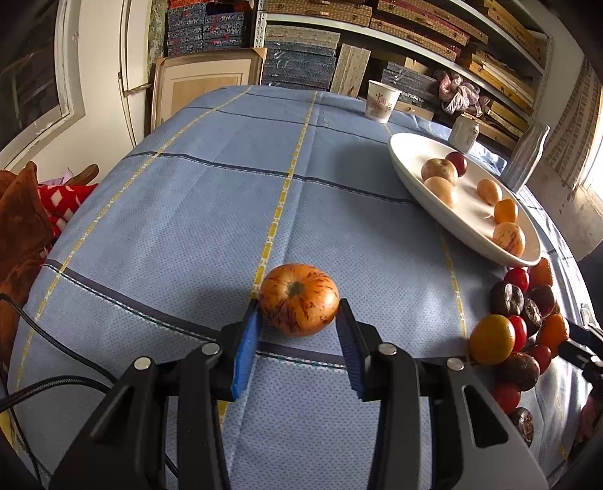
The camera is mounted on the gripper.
- hey which is further back, the streaked orange fruit near (299,299) or the white oval plate near (414,177)
Options: the streaked orange fruit | the white oval plate
- the white oval plate
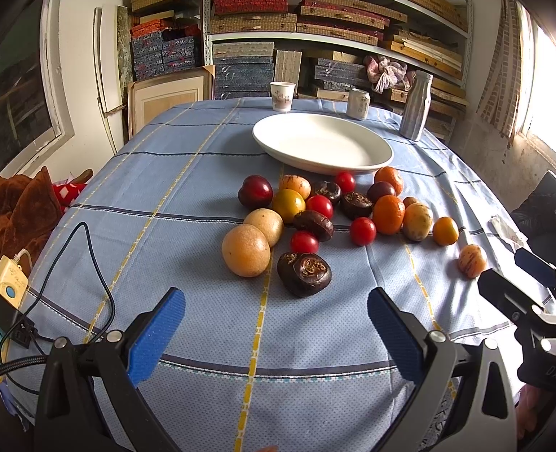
- hey which is further back, the spot at pixel (409,172) or the spot at pixel (100,143)
Options: the spot at pixel (100,143) | the spot at pixel (409,172)
- the spot at pixel (100,143)
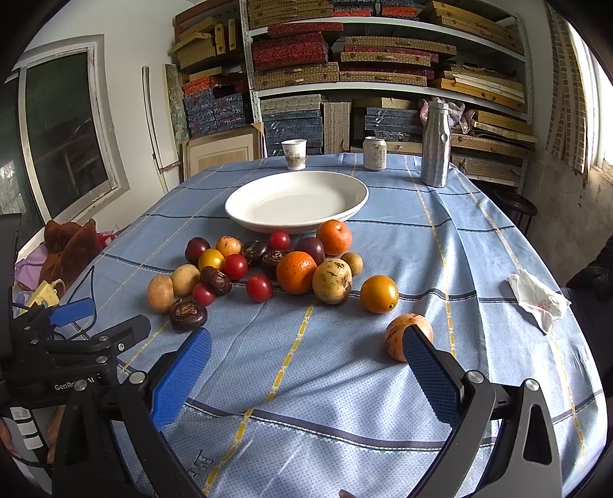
- hey which is further back, the speckled orange fruit near (397,337) or the paper cup near (294,154)
Options: the paper cup | the speckled orange fruit
- the paper cup
